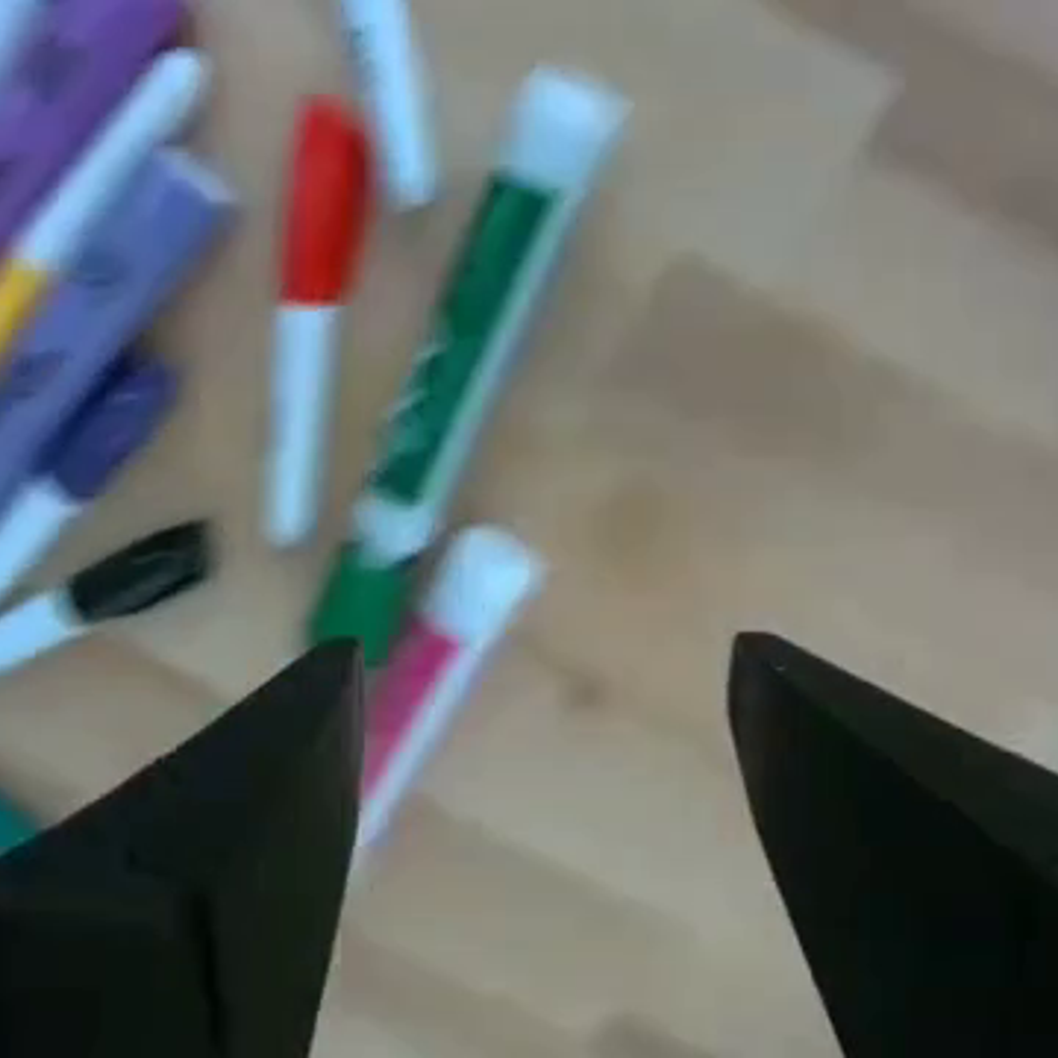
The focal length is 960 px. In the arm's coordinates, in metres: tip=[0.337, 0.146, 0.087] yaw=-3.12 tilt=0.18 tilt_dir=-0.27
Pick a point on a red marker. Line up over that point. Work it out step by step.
Red marker: at (312, 295)
Spot straight below the gripper: (609, 481)
Error right in the picture ≈ -0.058 m
Error up in the picture ≈ 0.037 m
Picture right, in the arm's axes = (cos(yaw), sin(yaw)) = (cos(-3.12), sin(-3.12)) = (-1.000, -0.022)
Picture up, in the arm's axes = (-sin(yaw), cos(yaw)) = (0.022, -1.000)
Move = error right × picture right + error up × picture up = -0.058 × (-1.000, -0.022) + 0.037 × (0.022, -1.000) = (0.059, -0.036) m
Goal = tip + move = (0.337, 0.146) + (0.059, -0.036) = (0.396, 0.110) m
Distance to move = √(0.059² + (-0.036)²) = 0.069 m
Lined up already (within 0.02 m)? 0.069 ≥ 0.02, so no
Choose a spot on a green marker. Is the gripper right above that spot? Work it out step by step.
Green marker: at (456, 354)
Spot straight below the gripper: (609, 481)
Error right in the picture ≈ -0.028 m
Error up in the picture ≈ 0.028 m
Picture right, in the arm's axes = (cos(yaw), sin(yaw)) = (cos(-3.12), sin(-3.12)) = (-1.000, -0.022)
Picture up, in the arm's axes = (-sin(yaw), cos(yaw)) = (0.022, -1.000)
Move = error right × picture right + error up × picture up = -0.028 × (-1.000, -0.022) + 0.028 × (0.022, -1.000) = (0.029, -0.027) m
Goal = tip + move = (0.337, 0.146) + (0.029, -0.027) = (0.366, 0.119) m
Distance to move = √(0.029² + (-0.027)²) = 0.040 m
Lined up (within 0.02 m)? 0.040 ≥ 0.02, so no
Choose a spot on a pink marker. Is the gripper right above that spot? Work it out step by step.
Pink marker: at (427, 662)
Spot straight below the gripper: (609, 481)
Error right in the picture ≈ -0.037 m
Error up in the picture ≈ -0.038 m
Picture right, in the arm's axes = (cos(yaw), sin(yaw)) = (cos(-3.12), sin(-3.12)) = (-1.000, -0.022)
Picture up, in the arm's axes = (-sin(yaw), cos(yaw)) = (0.022, -1.000)
Move = error right × picture right + error up × picture up = -0.037 × (-1.000, -0.022) + (-0.038) × (0.022, -1.000) = (0.036, 0.039) m
Goal = tip + move = (0.337, 0.146) + (0.036, 0.039) = (0.373, 0.185) m
Distance to move = √(0.036² + 0.039²) = 0.053 m
Lined up (within 0.02 m)? 0.053 ≥ 0.02, so no
